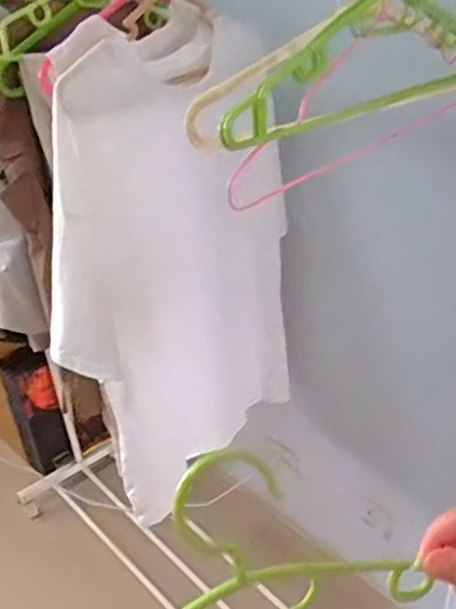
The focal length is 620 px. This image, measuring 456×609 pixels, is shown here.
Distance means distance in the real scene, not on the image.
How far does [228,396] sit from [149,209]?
467 millimetres

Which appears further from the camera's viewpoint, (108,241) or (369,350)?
(369,350)

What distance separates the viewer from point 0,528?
1811 millimetres

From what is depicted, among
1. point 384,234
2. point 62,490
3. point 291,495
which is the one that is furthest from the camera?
point 62,490

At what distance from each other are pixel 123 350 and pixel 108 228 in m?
0.172

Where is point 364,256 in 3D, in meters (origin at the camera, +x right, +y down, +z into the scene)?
(0.234, -0.082, 1.062)

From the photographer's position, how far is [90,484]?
5.831 feet

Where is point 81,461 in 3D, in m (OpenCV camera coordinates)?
(-0.436, 0.471, 1.847)

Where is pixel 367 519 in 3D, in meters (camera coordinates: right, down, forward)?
(0.317, 0.489, 1.370)

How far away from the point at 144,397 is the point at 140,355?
6.8cm

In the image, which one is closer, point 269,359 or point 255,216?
point 255,216

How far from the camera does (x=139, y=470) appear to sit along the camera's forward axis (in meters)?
0.984

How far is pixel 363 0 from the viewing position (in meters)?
0.542

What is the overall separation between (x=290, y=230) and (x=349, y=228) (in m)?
0.129

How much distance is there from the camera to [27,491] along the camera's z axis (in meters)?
1.781

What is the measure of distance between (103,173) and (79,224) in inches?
2.66

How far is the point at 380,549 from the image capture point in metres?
1.384

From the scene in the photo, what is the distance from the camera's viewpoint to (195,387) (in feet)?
3.499

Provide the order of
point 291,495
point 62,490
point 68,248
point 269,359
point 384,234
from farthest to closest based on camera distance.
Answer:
point 62,490 > point 291,495 > point 269,359 > point 384,234 > point 68,248

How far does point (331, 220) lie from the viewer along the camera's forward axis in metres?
1.056

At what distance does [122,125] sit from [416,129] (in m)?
0.371

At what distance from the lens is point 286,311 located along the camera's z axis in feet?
4.049

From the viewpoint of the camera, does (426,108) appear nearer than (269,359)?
Yes
